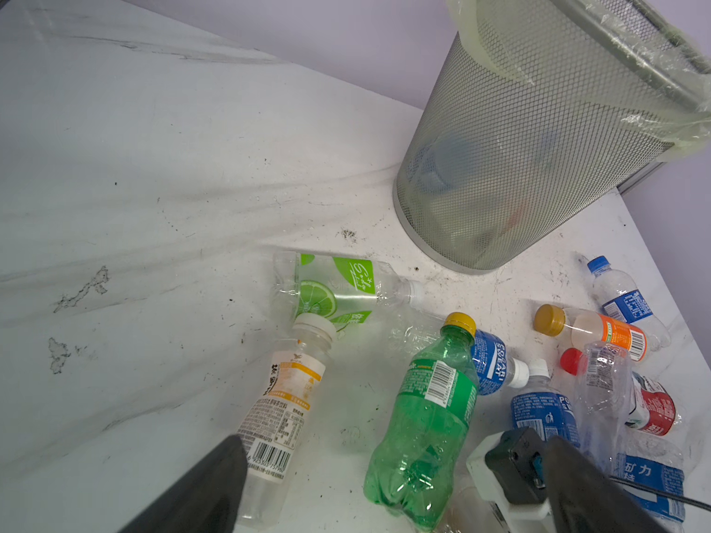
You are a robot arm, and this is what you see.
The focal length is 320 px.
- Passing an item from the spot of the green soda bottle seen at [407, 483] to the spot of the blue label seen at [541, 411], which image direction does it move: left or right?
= right
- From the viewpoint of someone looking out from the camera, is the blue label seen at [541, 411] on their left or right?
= right
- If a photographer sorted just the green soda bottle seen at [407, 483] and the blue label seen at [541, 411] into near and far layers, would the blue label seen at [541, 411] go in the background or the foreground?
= the background
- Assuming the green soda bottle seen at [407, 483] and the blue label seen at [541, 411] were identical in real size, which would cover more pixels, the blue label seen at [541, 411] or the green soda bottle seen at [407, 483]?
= the green soda bottle
